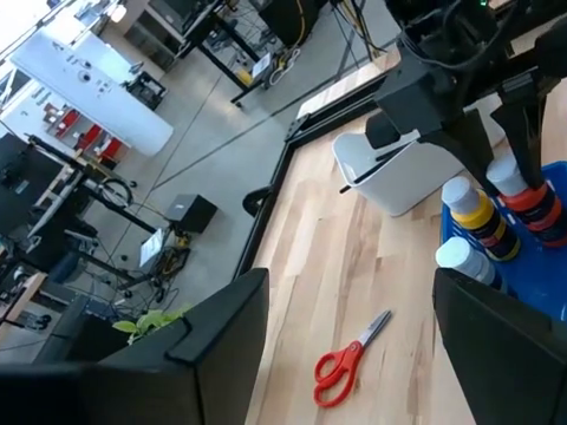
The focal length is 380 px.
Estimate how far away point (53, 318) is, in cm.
301.2
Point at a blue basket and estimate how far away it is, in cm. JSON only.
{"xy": [555, 276], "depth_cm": 32.0}
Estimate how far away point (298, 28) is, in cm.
463.6
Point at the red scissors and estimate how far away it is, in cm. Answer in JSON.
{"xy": [345, 358], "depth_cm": 41.5}
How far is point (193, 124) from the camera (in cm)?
564.7
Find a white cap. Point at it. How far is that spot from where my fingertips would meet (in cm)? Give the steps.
Where the fingertips would meet: at (354, 283), depth ≈ 11.0 cm
White cap: at (502, 172), depth ≈ 29.0 cm
Ahead = object depth - fingertip depth = 29.0 - 11.0 = 18.0 cm
Right of the fingertips ≈ 13.0 cm
Down from the fingertips ≈ -5.2 cm
Straight-line distance = √(ahead² + right² + down²) = √(18.0² + 13.0² + (-5.2)²) = 22.8 cm
